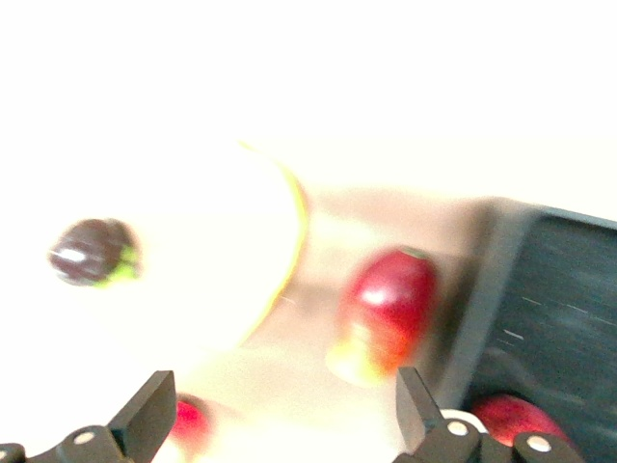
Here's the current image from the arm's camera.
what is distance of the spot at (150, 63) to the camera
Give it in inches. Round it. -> 12 inches
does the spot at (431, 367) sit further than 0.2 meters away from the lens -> yes
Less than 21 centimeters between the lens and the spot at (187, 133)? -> no
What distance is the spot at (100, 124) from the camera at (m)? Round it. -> 0.33 meters
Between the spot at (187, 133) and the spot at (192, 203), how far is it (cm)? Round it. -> 6 centimeters
